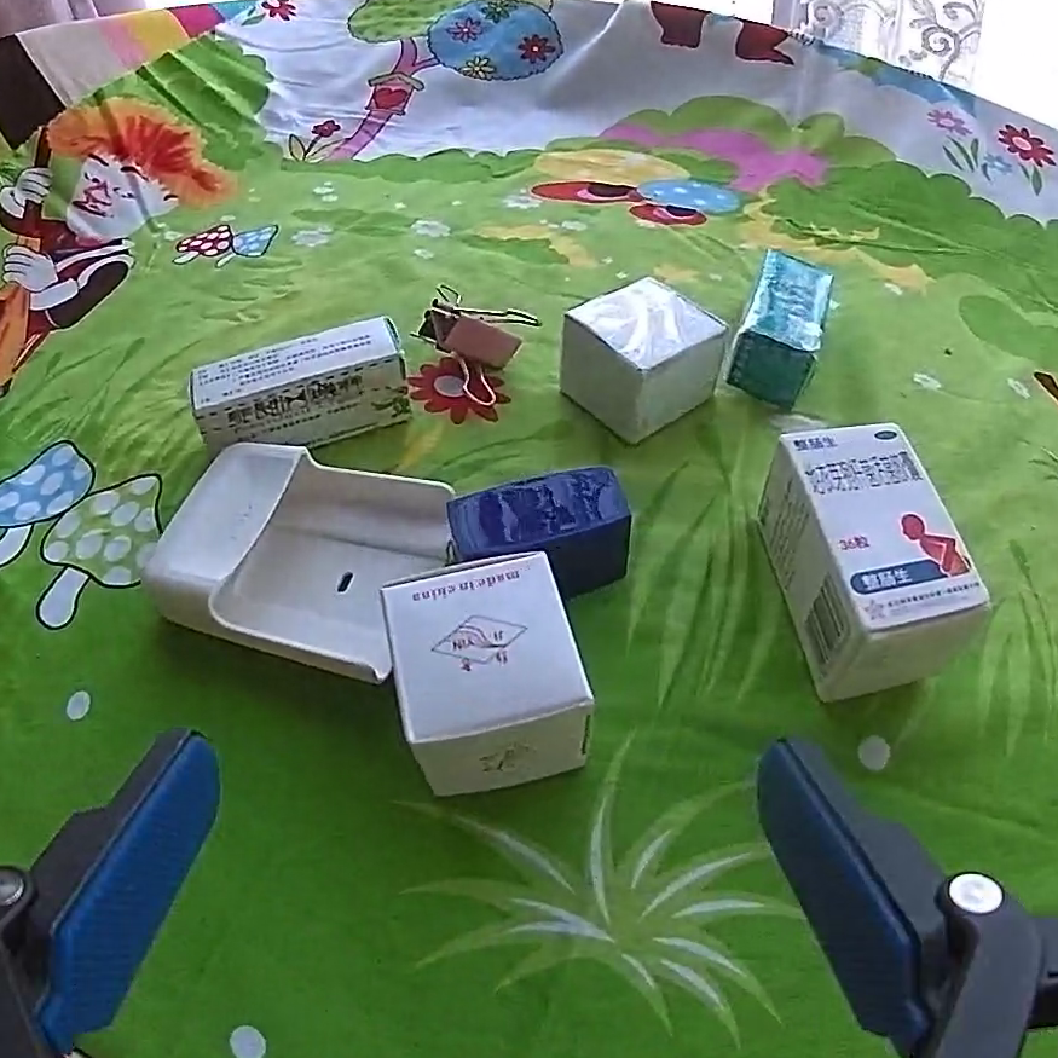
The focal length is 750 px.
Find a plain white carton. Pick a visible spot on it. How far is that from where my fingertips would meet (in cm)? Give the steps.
Where the fingertips would meet: at (497, 731), depth ≈ 12.9 cm
Plain white carton: at (495, 701), depth ≈ 15.4 cm
Forward = object depth − fingertip depth = 15.4 − 12.9 = 2.5 cm
Right of the fingertips ≈ 0.0 cm
Down from the fingertips ≈ 0.0 cm
Distance = √(forward² + right² + down²) = √(2.5² + 0.0² + 0.0²) = 2.5 cm
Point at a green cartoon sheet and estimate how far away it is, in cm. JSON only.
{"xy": [495, 1028], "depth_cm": 14.4}
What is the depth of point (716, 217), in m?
0.358
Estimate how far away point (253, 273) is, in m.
0.343
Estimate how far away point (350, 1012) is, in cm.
14.7
